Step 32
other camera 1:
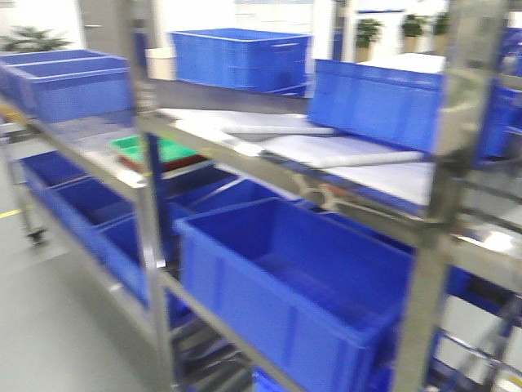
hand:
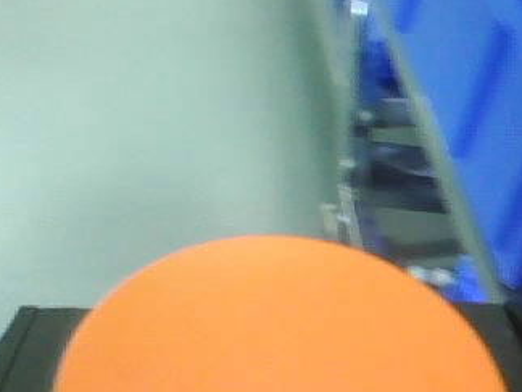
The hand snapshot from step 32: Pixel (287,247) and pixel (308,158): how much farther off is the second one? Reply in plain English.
Close to 158.9 cm.
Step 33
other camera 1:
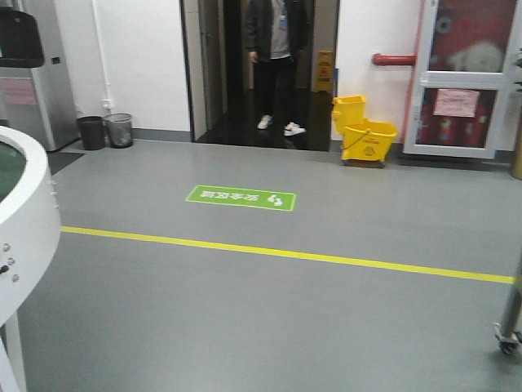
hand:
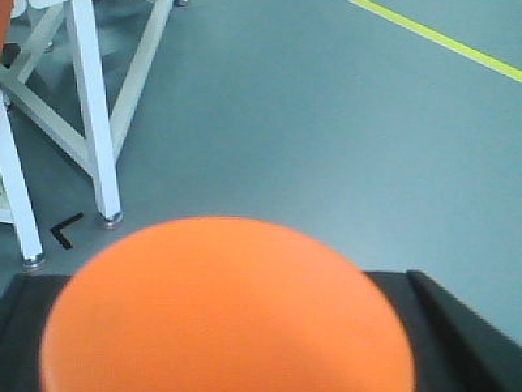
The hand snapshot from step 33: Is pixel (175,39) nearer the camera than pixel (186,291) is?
no
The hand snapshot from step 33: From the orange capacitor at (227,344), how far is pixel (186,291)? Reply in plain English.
Estimated: 1.0 cm.
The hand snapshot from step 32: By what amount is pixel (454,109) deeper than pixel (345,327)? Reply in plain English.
56.7 cm, approximately.
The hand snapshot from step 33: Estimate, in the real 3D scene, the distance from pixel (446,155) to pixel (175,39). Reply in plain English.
It comes to 96.4 cm.
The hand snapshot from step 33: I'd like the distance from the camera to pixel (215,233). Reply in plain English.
Looks like 9.2 cm.
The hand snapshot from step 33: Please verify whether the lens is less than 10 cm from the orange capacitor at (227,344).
yes
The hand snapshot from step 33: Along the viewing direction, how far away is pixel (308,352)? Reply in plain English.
I'd say 8.0 cm.
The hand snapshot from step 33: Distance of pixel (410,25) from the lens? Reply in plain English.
I'd estimate 223.3 cm.
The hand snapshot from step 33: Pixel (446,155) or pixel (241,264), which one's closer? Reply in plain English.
Pretty sure it's pixel (241,264).
